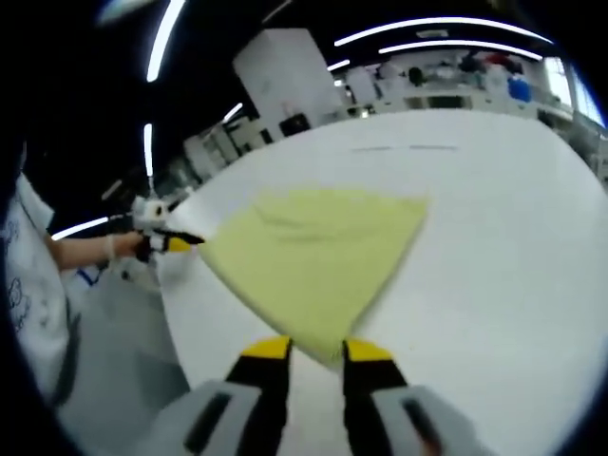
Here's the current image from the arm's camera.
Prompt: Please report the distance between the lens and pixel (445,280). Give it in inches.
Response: 5.6 in.

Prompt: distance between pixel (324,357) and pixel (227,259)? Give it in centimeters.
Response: 23.4 cm.

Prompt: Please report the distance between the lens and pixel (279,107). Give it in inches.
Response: 94.8 in.

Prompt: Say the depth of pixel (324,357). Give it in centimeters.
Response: 13.9 cm.

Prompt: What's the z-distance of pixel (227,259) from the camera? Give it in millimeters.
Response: 307 mm.

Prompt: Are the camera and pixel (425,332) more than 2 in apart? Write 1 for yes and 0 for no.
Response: 1

